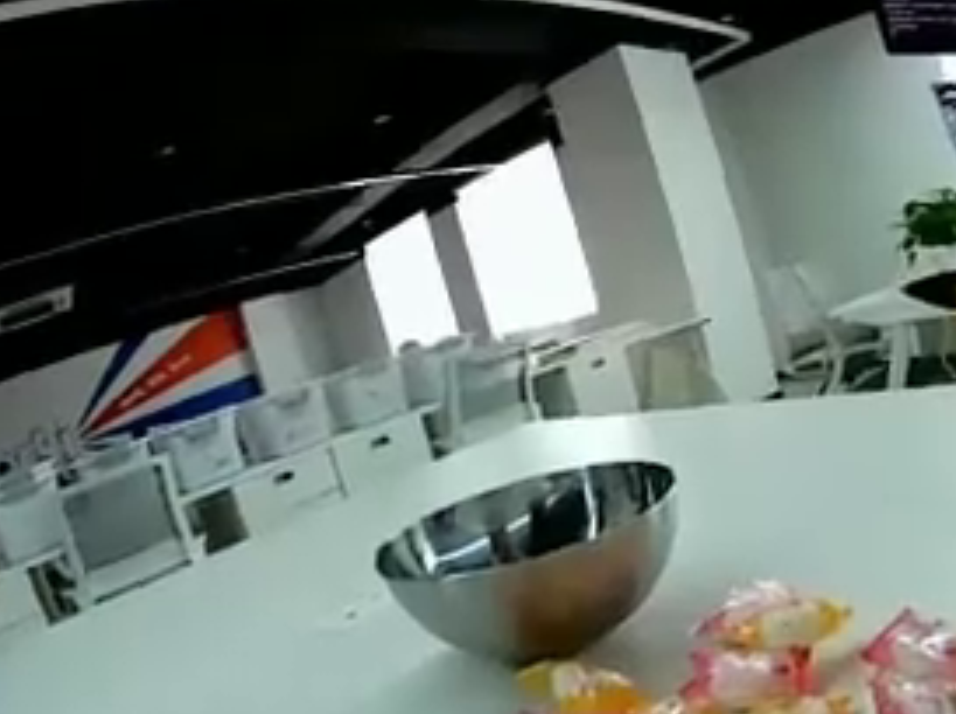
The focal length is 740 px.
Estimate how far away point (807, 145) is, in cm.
459.4
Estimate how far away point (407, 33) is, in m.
3.40
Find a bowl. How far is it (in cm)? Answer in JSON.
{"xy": [537, 565], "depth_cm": 37.7}
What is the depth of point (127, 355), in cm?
579.6
